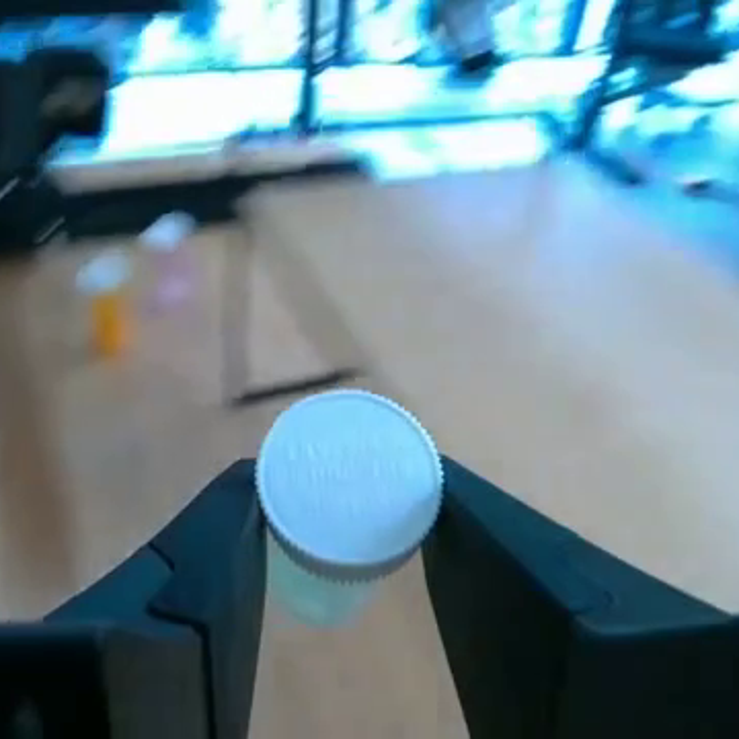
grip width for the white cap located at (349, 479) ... 25 mm
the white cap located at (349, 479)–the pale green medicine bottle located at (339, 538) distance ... 8 mm
